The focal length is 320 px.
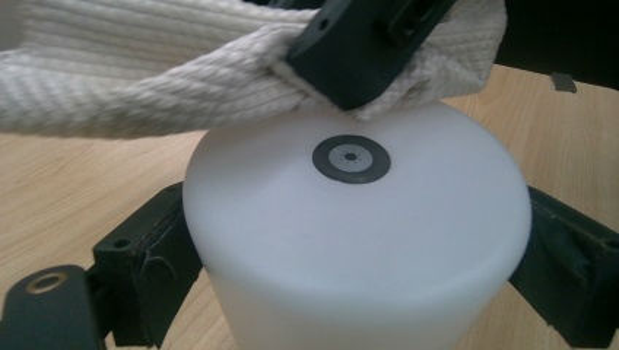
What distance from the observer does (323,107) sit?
0.245 feet

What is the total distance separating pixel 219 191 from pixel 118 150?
26.0 centimetres

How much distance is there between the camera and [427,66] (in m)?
0.09

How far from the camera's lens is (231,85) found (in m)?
0.07

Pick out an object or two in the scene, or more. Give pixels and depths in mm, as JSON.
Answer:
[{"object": "smooth white plastic cylinder", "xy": [351, 241], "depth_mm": 52}]

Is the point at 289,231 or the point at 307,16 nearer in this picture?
the point at 289,231

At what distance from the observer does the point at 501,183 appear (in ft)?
0.21

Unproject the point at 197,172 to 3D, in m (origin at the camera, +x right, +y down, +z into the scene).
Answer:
(-0.023, -0.001, 0.066)

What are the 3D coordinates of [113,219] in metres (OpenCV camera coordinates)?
(-0.136, 0.031, 0.217)

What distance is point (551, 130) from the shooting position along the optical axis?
30.0cm

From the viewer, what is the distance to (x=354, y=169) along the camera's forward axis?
64 mm

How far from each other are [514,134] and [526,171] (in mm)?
53

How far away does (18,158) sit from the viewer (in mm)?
266

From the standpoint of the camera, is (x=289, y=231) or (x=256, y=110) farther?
(x=256, y=110)

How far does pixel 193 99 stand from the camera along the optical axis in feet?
0.23

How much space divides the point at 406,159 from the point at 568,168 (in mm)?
273

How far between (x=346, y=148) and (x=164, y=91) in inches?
1.60
